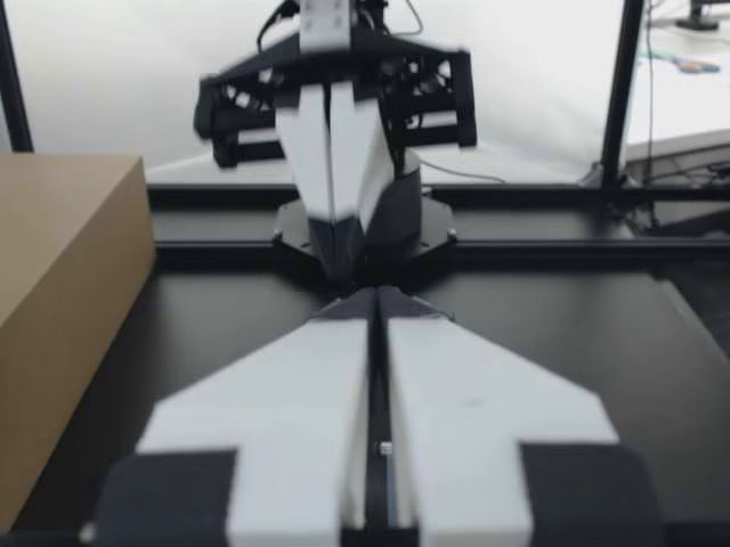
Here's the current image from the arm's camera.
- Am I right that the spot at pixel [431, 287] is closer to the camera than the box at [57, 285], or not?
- No.
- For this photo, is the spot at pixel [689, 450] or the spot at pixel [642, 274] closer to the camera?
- The spot at pixel [689, 450].
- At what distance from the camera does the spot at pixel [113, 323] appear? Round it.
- 65 centimeters.
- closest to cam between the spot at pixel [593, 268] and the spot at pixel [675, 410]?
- The spot at pixel [675, 410].
